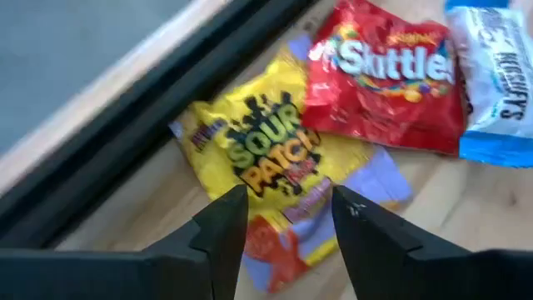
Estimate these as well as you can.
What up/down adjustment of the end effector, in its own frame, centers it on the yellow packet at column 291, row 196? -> Up by 0.3cm.
